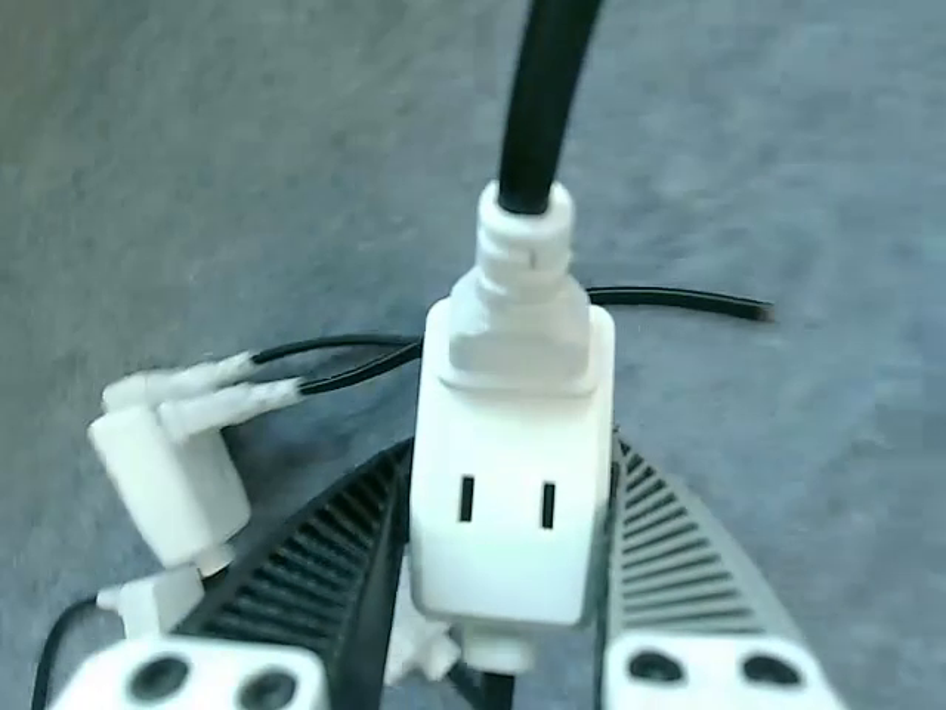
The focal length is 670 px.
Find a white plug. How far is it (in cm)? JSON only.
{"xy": [510, 474], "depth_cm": 10.7}
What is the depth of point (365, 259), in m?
0.21
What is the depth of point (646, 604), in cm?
8.5
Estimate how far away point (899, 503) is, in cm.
15.1
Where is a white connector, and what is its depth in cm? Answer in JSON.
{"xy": [166, 457], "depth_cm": 22.1}
